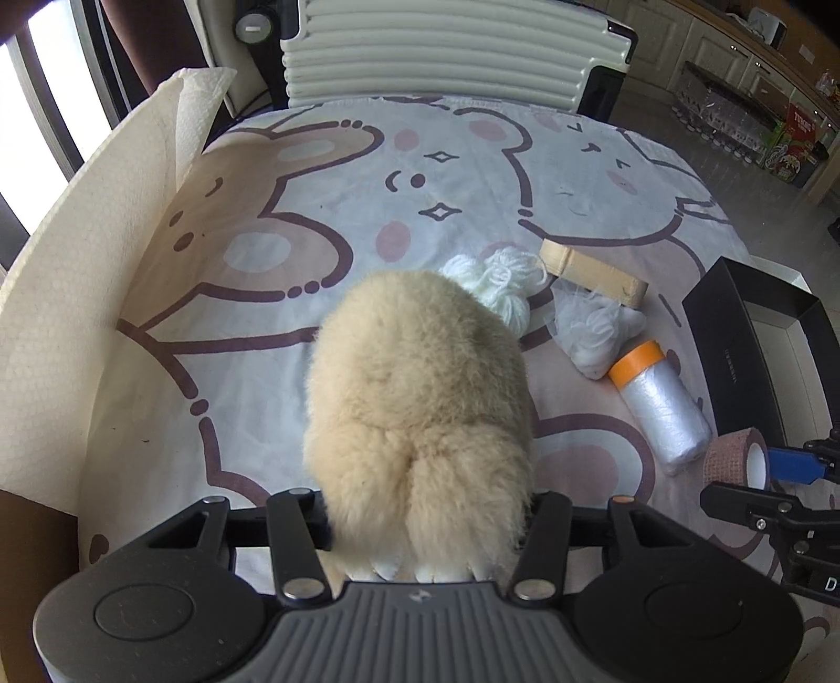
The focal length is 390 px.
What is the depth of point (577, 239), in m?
0.326
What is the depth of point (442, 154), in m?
0.375
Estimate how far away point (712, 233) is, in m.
0.365
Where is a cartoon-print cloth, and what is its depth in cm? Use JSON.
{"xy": [302, 202], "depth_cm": 33.2}
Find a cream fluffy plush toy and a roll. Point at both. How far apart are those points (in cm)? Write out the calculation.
Cream fluffy plush toy: pixel (418, 437), depth ≈ 9.9 cm
Roll: pixel (736, 458), depth ≈ 13.9 cm
Difference across the image ≈ 15.3 cm
Depth difference = 13.9 - 9.9 = 4.0 cm
Total distance = √(difference across the image² + depth difference²) = √(15.3² + 4.0²) = 15.8 cm
